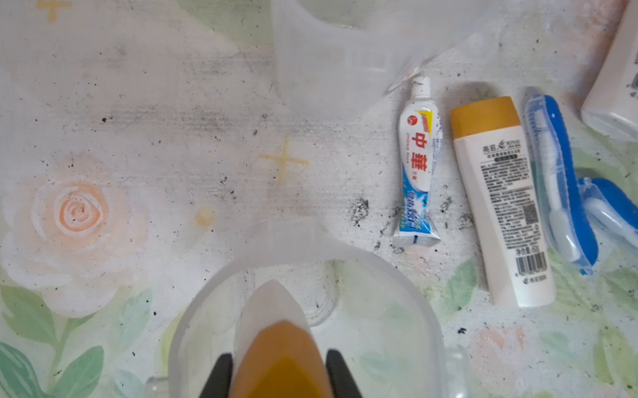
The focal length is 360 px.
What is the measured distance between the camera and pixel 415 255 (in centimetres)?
24.4

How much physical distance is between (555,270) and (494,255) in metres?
0.06

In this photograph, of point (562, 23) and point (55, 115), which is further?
point (562, 23)

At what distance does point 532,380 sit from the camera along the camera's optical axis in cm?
25.3

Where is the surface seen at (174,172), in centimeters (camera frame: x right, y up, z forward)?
(-9.6, 1.7, 22.5)

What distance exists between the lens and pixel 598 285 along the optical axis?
0.848 ft

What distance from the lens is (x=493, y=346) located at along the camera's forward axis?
9.84 inches

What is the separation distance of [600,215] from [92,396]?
0.34 meters

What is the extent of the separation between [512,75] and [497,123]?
49 millimetres

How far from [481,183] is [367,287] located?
9.2 centimetres

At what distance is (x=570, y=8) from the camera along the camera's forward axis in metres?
0.26

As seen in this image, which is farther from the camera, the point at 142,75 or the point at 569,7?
the point at 569,7

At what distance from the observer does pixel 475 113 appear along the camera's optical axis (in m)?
0.23

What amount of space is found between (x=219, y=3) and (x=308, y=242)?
0.16 meters

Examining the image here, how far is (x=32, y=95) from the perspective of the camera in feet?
0.70

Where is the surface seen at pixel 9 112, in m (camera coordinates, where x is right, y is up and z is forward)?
(-0.205, 0.053, 0.213)

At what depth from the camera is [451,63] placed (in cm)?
24.7

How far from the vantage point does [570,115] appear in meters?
0.26

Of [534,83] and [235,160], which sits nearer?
[235,160]

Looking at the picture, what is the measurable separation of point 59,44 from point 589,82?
0.36m

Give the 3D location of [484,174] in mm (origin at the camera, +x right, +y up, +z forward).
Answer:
(98, 15, 225)
